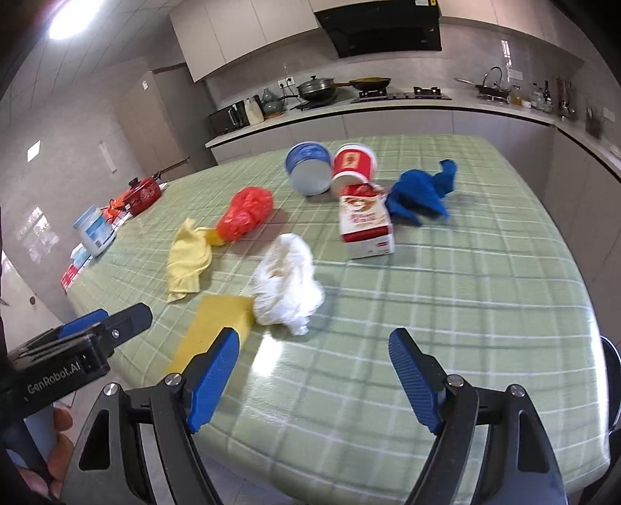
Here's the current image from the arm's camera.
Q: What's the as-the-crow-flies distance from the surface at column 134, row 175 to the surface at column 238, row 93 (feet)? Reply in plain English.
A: 4.6 ft or so.
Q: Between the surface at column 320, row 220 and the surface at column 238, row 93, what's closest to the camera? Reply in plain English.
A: Looks like the surface at column 320, row 220.
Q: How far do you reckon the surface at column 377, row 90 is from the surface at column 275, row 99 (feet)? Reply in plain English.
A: About 3.1 ft, straight-line.
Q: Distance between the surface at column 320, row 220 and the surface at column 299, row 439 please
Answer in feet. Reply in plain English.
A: It's about 0.8 ft.
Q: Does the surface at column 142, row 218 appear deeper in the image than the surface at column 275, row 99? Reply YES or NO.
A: NO.
